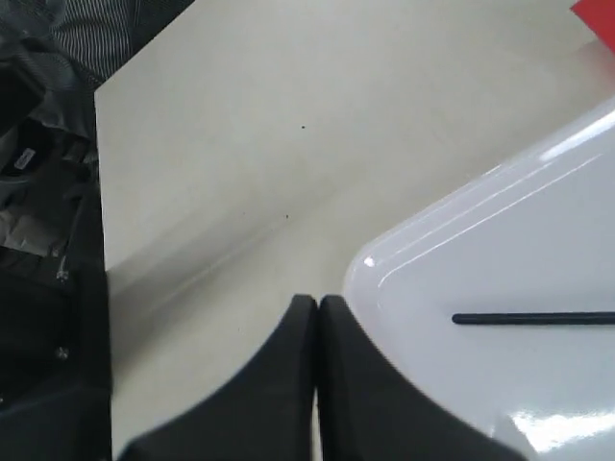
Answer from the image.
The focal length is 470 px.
<question>i need the depth for the surface at 540,166
Roughly is fine. Spell it out.</question>
<answer>two hundred fifty-one millimetres</answer>
<question>Straight-line distance, the surface at 540,166 to the pole at 534,319? Roughly is fine. Spell it out.</question>
<answer>eighty-two millimetres</answer>
<question>Please tell me whether the surface at 549,133 or the pole at 534,319 is farther from the camera.</question>
<answer>the surface at 549,133</answer>
<question>dist the surface at 203,150 to the surface at 435,108? Roughly is fine. Spell it out.</question>
<answer>two hundred sixteen millimetres</answer>
<question>What's the camera depth reading for the surface at 203,150? Roughly is fine. Spell it out.</question>
<answer>four hundred thirty-one millimetres</answer>
<question>Camera-to-surface at 560,440 range? Roughly is fine. Spell it out.</question>
<answer>one hundred ninety-seven millimetres</answer>
<question>From where the camera is, is the surface at 593,386 the more distant one compared to the surface at 360,445? Yes or no?</question>
<answer>yes</answer>
<question>how far away is the surface at 360,445 from the surface at 549,133
Roughly is fine. Spell it out.</question>
<answer>two hundred forty-nine millimetres</answer>
